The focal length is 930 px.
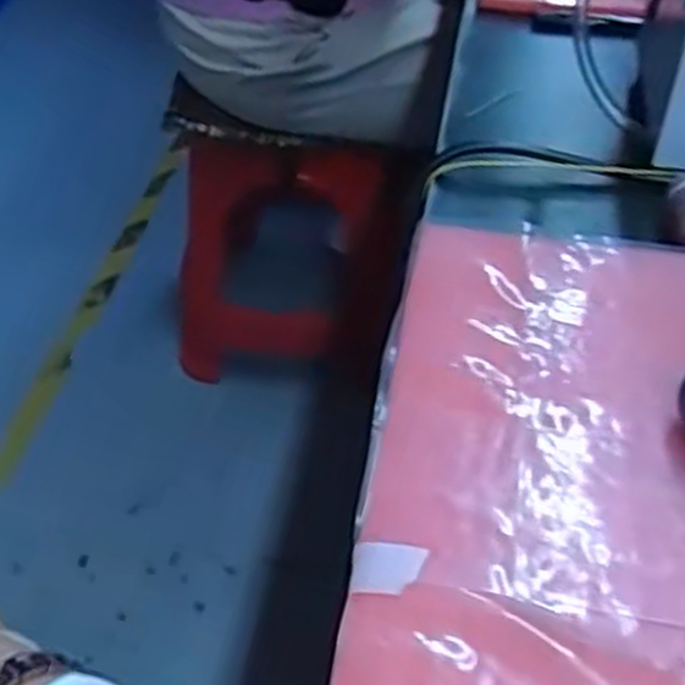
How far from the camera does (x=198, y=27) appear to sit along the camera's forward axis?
0.994 meters

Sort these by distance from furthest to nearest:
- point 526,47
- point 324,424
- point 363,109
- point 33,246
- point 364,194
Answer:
point 33,246 → point 324,424 → point 364,194 → point 363,109 → point 526,47

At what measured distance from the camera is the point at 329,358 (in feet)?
4.329

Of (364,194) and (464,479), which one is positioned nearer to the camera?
(464,479)

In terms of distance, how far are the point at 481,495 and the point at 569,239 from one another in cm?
16.2

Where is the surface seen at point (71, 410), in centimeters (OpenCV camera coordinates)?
(-40.3, 10.3, 138.6)

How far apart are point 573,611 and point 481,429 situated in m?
0.079

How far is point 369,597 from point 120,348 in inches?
46.32

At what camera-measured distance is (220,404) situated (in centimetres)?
135.8

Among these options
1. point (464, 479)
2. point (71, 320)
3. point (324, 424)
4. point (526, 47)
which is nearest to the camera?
point (464, 479)

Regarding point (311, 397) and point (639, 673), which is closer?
point (639, 673)

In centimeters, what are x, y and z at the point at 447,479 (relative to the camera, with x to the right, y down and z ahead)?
(3.8, 4.9, 33.0)

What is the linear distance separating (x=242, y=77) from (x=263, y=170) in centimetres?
36.8

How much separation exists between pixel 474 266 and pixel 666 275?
0.086 m

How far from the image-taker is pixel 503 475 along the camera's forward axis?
0.328 metres

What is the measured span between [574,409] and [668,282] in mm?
95

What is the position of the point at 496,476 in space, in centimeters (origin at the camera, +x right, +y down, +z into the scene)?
(5.5, 4.8, 32.8)

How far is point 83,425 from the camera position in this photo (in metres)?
1.384

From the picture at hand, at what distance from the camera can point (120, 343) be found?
1422 mm

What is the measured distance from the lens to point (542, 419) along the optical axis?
35.0cm

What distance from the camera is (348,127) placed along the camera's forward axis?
1.052 metres

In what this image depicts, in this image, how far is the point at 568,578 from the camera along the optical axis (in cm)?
29.8
